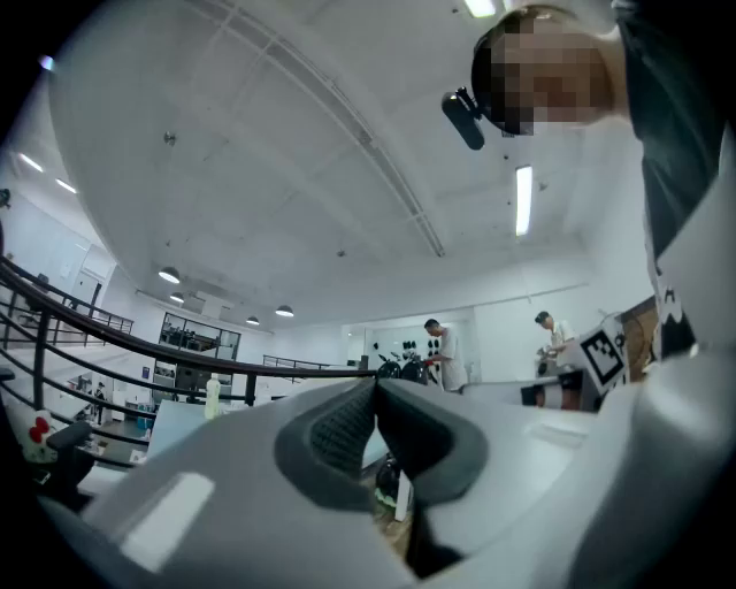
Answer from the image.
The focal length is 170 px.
Q1. Depth to the spot at pixel (324,153), please. (in metres) Round it.
A1. 2.0

Q2. Please estimate how far the spot at pixel (326,373) lies from the spot at pixel (338,186). (in metres) Round it.
A2. 2.7

Q3. How far apart, point to point, are the spot at pixel (510,330) and the spot at pixel (354,284)? (in metres) Round it.
A3. 3.9

Q4. What's the z-distance of the spot at pixel (326,373) from the camera? (in metres) Round it.
A4. 1.6

Q5. Please tell me the depth of the spot at pixel (328,189) as seen from the camera. (in metres) Round it.
A5. 2.6

